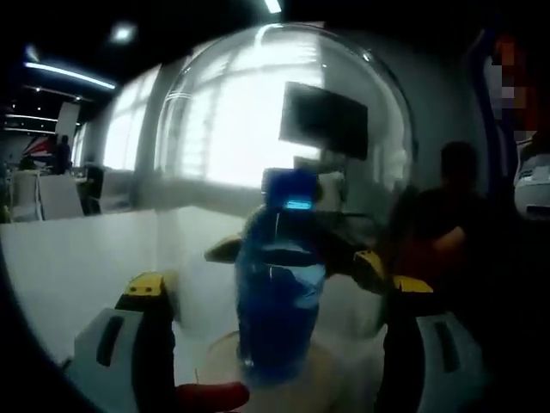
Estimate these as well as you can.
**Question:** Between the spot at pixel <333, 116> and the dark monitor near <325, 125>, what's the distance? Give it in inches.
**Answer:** ~3.5 in.

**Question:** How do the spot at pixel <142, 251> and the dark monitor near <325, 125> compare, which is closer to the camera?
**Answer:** The spot at pixel <142, 251>.

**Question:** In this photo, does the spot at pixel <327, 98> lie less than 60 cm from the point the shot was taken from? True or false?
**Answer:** False.

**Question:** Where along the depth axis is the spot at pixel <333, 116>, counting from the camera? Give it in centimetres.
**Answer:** ~100.5 cm.

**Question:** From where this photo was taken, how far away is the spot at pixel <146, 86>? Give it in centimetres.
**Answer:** ~190.3 cm.

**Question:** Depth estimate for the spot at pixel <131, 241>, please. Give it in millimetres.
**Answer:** ~421 mm.

